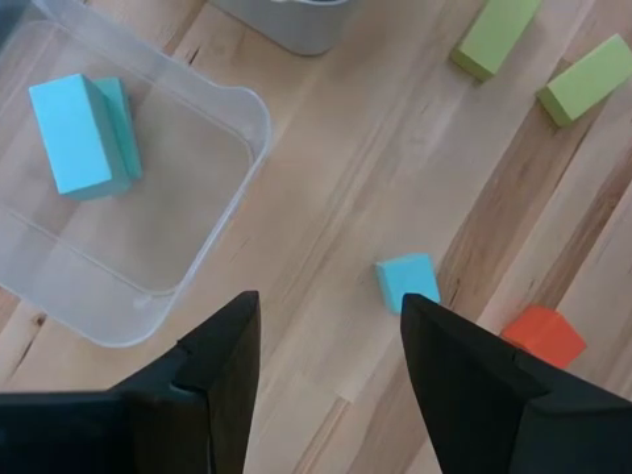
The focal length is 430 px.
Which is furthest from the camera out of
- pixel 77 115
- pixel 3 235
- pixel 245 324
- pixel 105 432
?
pixel 3 235

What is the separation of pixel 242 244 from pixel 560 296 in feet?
0.710

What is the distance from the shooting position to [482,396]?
0.226 ft

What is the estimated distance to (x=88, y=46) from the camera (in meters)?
0.266

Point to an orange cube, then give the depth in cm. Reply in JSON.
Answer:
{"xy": [541, 335], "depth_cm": 26.2}

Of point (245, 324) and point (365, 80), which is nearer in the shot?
point (245, 324)

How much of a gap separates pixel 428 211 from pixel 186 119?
168 millimetres

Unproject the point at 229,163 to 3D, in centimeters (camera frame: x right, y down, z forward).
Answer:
(-5.6, -4.7, 27.4)

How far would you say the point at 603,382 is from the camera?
0.967 feet

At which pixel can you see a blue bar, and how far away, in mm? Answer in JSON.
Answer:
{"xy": [82, 132], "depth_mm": 219}

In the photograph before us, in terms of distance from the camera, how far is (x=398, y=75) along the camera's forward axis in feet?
0.929

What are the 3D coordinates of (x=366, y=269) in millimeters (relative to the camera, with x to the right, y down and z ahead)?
(33, 21, 280)

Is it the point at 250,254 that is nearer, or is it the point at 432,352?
the point at 432,352

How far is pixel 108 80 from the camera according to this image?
0.251 m

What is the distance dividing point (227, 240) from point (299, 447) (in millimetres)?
141

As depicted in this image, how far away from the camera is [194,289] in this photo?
0.273 metres

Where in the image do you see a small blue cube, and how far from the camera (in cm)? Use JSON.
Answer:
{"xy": [407, 279], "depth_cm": 25.6}

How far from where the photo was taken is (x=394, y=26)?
0.283m

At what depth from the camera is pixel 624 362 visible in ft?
0.971

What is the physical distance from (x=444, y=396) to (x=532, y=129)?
0.858 ft
